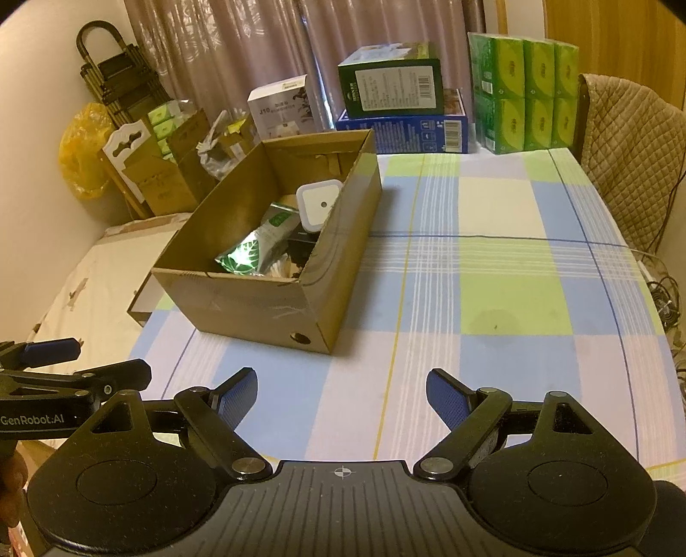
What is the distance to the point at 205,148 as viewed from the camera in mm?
1135

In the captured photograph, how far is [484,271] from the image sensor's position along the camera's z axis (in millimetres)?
408

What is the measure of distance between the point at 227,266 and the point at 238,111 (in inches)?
63.53

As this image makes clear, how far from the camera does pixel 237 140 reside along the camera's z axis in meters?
1.14

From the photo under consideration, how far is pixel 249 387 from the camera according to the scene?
11.1cm

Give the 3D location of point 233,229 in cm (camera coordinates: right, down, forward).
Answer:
(-17.8, -10.9, 49.7)

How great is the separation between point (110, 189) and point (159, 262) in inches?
60.28

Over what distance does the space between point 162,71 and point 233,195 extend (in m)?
1.83

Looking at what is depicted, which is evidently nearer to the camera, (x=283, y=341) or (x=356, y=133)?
(x=283, y=341)

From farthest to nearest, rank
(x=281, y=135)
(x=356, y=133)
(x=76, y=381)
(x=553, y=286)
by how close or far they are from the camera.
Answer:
(x=281, y=135) → (x=356, y=133) → (x=553, y=286) → (x=76, y=381)

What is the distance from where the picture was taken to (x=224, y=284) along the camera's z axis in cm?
31.3

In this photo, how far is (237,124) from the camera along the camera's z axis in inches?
45.21

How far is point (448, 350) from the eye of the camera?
0.35 metres

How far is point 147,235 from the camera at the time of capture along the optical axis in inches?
48.45

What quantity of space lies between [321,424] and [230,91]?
73.53 inches

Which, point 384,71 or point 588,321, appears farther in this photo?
point 384,71

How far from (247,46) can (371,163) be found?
1.48 metres

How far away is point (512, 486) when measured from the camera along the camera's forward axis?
46mm

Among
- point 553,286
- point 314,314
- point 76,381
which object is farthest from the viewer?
point 553,286

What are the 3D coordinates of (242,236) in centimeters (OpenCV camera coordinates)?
(-16.8, -10.2, 52.4)

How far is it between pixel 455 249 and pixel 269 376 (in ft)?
1.02

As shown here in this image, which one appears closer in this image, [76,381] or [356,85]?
[76,381]

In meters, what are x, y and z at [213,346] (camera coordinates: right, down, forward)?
(-0.177, 0.069, 0.417)
